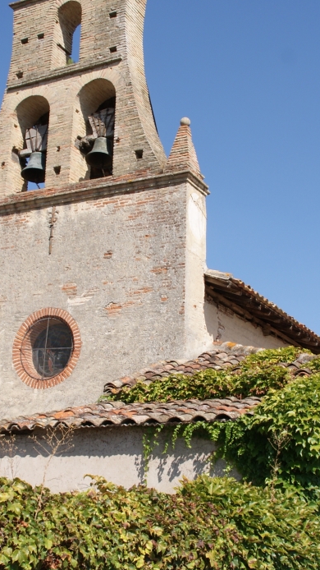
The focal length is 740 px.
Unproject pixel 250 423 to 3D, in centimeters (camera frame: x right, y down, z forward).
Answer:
(101, 154, 817)

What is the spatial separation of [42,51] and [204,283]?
6205 mm

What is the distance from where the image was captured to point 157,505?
5876 millimetres

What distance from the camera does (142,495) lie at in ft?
19.5

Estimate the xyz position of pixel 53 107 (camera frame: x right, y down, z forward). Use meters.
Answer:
(-2.05, -3.42, 14.28)

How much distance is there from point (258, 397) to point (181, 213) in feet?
13.1

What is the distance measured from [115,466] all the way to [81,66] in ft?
27.2

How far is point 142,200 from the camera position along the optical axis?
12.6 metres

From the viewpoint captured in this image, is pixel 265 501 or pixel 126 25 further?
pixel 126 25

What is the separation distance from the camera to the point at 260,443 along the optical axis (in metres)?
8.23

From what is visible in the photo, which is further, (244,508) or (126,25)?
(126,25)

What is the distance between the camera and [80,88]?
46.3 ft

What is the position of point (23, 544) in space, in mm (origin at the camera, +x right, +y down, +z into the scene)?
(-798, 1517, 4281)

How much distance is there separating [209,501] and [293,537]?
36.6 inches

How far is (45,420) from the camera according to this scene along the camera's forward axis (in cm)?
961

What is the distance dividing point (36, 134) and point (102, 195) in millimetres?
2587

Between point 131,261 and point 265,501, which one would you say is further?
point 131,261

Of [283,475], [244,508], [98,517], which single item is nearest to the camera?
[98,517]

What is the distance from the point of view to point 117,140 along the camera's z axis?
13430 millimetres

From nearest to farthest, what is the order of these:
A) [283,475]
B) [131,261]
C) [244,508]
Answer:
[244,508], [283,475], [131,261]

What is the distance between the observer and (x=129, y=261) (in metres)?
12.3

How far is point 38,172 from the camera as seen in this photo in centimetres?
1418

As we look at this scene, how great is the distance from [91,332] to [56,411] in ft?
5.54
